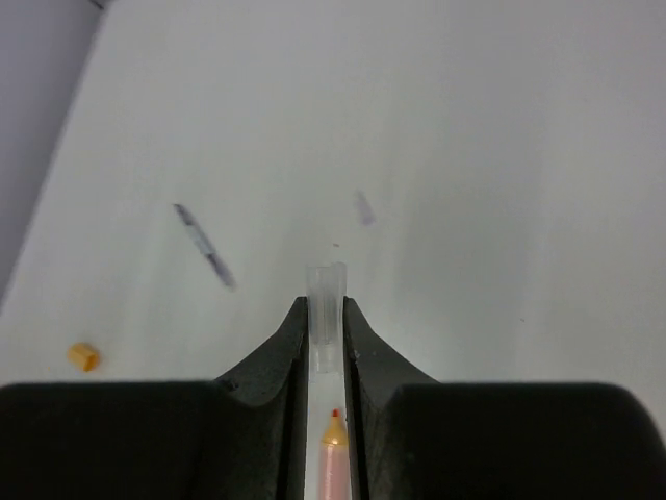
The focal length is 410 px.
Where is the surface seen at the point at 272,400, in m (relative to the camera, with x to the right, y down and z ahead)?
(-0.009, 0.022, 0.061)

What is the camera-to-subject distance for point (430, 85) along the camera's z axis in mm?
376

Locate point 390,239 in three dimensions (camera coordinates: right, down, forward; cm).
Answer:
(5.2, -1.1, 35.7)

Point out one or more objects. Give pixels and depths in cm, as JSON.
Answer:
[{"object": "orange-yellow cap", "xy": [84, 357], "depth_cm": 47.6}]

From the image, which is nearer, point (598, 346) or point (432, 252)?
point (598, 346)

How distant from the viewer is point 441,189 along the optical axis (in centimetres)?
34.8

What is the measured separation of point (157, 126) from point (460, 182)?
1.349ft

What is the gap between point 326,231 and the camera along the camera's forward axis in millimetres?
388

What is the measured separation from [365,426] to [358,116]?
1.266 ft

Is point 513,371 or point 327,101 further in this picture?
point 327,101

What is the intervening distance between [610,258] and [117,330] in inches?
19.83

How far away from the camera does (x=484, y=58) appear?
1.178 ft

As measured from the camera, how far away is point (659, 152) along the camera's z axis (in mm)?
284

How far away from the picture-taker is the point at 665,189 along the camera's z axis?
27.7 centimetres

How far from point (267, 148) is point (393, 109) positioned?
0.143m

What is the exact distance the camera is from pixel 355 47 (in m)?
0.426

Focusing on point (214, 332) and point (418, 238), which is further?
point (214, 332)

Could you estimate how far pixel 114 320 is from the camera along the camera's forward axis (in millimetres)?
491
